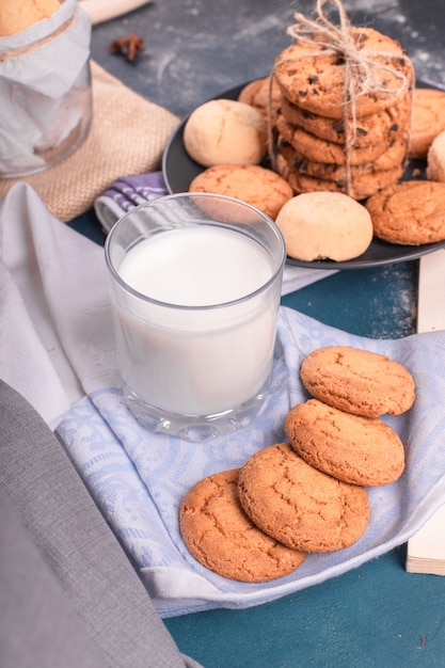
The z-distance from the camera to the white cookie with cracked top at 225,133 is 0.686 m.
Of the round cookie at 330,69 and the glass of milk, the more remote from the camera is the round cookie.
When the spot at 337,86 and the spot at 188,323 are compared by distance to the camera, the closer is the spot at 188,323.
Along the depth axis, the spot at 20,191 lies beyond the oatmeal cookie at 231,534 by 0.141 m.
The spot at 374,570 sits 0.528 m from the camera.
